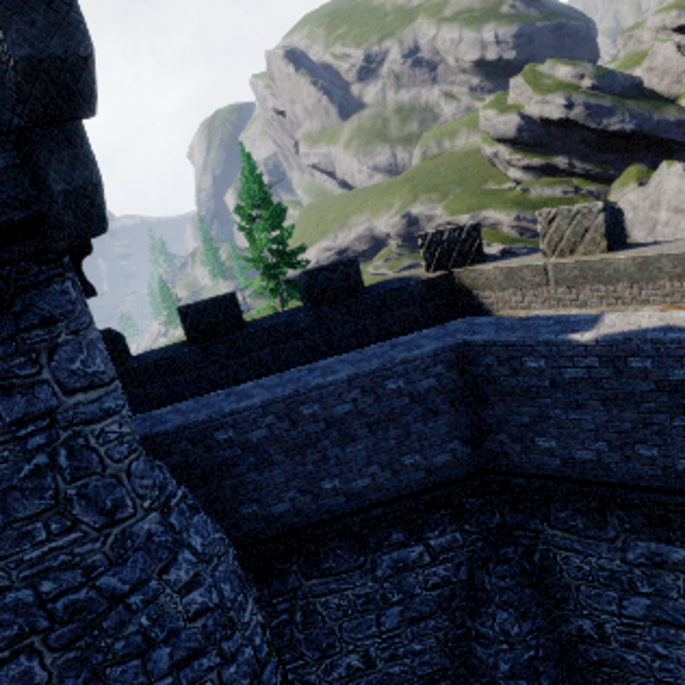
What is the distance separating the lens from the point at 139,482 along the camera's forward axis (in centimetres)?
936

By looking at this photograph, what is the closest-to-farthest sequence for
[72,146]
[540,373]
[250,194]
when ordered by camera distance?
[72,146], [540,373], [250,194]

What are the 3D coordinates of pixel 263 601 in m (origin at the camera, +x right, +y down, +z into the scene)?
(-1.57, 5.09, 13.24)

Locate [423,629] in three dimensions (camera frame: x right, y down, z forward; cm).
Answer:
(167, 598, 1419)

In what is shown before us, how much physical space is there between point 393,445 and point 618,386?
12.5 ft

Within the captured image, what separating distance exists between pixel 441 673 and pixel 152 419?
8.37 meters

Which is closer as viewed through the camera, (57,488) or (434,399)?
(57,488)

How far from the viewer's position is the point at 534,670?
45.0 ft

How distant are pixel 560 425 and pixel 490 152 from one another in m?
61.1

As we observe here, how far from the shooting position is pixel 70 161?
785 centimetres

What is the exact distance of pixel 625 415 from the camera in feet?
36.2

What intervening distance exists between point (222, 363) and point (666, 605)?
999 centimetres

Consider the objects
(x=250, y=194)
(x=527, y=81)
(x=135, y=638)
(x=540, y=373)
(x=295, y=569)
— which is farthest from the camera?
(x=527, y=81)

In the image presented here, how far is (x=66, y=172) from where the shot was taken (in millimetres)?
7759

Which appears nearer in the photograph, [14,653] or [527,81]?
[14,653]

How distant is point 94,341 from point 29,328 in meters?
0.82

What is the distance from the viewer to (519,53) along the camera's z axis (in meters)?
83.1

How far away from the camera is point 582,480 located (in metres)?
11.9

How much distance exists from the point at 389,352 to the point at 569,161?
59427 mm

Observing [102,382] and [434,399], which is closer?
[102,382]

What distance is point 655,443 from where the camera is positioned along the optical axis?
10941 millimetres

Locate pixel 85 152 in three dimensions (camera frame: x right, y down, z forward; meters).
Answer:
(-3.02, -2.21, 8.11)

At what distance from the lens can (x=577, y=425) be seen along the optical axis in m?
11.5
